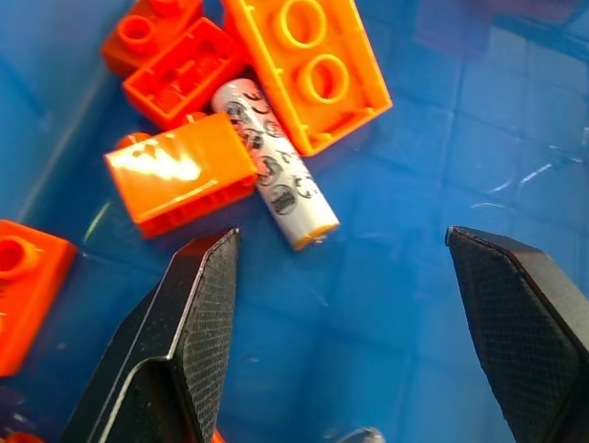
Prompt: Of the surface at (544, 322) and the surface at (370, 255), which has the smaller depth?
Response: the surface at (544, 322)

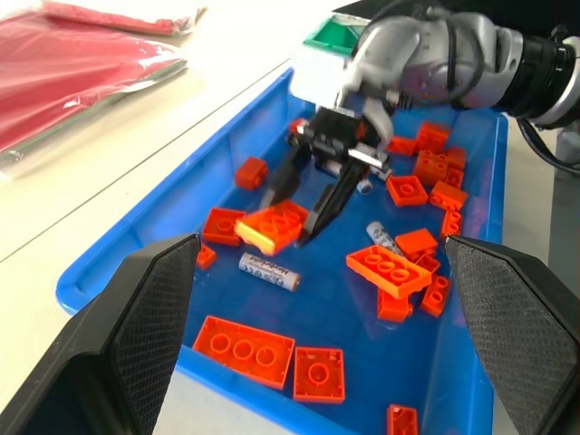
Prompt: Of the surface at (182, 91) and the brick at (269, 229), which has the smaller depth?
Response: the brick at (269, 229)

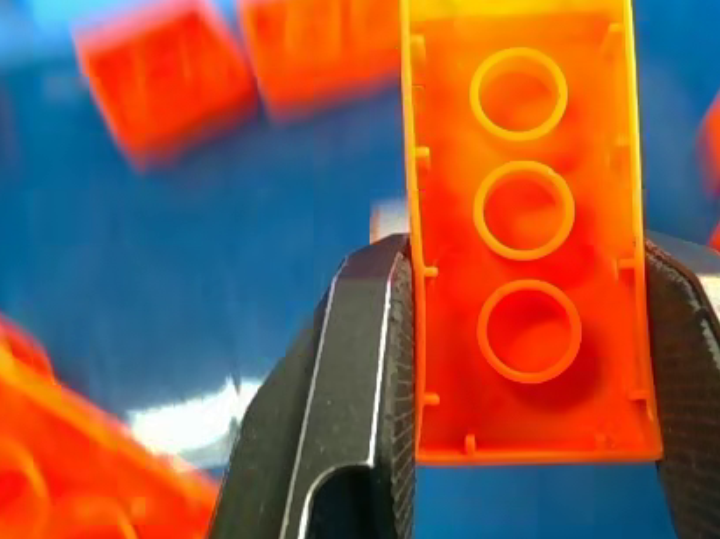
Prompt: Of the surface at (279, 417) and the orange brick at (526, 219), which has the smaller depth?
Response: the surface at (279, 417)

